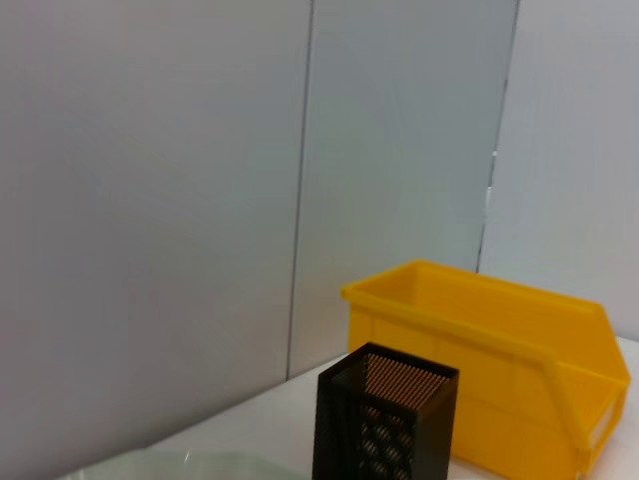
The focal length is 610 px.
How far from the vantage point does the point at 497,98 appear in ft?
2.751

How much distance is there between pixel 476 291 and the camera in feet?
1.937

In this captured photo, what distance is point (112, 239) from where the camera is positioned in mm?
435

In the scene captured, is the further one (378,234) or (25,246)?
(378,234)

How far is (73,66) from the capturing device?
388mm

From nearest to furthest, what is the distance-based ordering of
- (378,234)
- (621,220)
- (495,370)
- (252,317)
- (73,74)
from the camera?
(73,74), (495,370), (252,317), (378,234), (621,220)

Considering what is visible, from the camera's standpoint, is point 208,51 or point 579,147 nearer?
point 208,51

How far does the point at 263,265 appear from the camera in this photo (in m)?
0.556

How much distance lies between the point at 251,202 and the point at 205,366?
5.81 inches

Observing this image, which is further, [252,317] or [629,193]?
[629,193]

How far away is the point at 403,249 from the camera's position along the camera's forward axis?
0.738m

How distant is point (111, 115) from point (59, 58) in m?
0.049

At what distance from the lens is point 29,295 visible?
39.9 cm

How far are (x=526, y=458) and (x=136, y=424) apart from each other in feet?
0.991

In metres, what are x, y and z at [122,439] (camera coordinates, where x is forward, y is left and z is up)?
(0.479, 0.148, -0.153)

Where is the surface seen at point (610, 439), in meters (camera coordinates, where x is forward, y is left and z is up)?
(0.550, -0.267, -0.176)

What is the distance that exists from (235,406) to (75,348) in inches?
7.09

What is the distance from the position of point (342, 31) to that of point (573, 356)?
0.363 metres

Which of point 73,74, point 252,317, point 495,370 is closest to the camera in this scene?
point 73,74

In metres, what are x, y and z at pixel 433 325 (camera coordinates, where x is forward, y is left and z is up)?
(0.481, -0.096, -0.065)

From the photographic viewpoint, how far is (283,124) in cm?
53.7

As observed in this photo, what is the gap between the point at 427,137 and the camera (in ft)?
2.372

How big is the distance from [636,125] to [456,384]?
518 millimetres
